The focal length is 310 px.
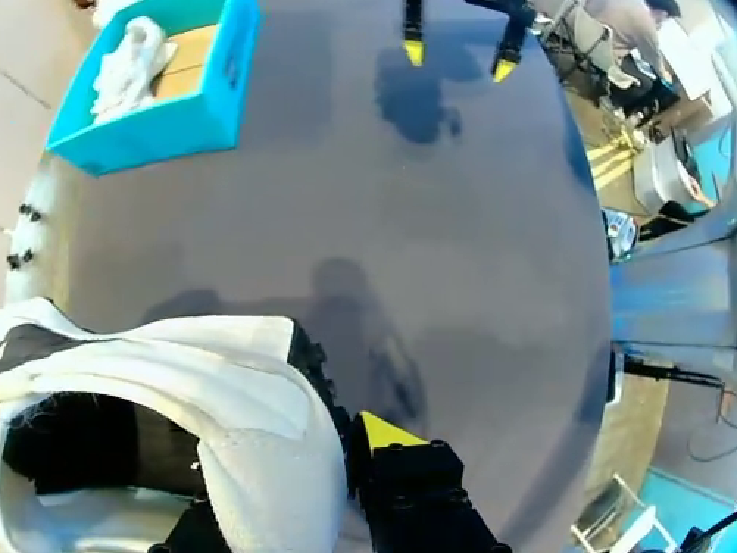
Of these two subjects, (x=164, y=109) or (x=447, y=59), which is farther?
(x=447, y=59)

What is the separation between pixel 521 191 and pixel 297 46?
46.5 centimetres

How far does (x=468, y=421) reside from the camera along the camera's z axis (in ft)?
1.29

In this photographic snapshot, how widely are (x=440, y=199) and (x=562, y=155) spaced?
294 millimetres

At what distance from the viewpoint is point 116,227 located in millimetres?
375

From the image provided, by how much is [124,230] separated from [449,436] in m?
0.58

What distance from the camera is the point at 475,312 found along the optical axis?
41.5cm

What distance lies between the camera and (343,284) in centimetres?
40.1

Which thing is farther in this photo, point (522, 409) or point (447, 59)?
point (447, 59)

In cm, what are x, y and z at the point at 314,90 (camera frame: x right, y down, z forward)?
(-7.9, -30.4, 43.6)

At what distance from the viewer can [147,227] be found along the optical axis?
381 millimetres

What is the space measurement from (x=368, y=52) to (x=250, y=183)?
1.078 feet

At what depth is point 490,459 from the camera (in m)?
0.39

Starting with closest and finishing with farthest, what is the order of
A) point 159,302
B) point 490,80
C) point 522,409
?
point 159,302, point 522,409, point 490,80

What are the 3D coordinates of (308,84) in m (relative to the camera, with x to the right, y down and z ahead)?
(-0.089, -0.319, 0.436)

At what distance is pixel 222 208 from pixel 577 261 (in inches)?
22.33

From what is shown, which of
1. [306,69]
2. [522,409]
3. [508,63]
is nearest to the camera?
[508,63]

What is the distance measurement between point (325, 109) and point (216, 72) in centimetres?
18.0

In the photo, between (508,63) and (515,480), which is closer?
(508,63)

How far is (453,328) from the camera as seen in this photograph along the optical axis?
16.08 inches

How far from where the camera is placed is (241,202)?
1.315ft

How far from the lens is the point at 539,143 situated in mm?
467

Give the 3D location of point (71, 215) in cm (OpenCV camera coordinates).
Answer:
(-53.4, -12.6, 36.5)
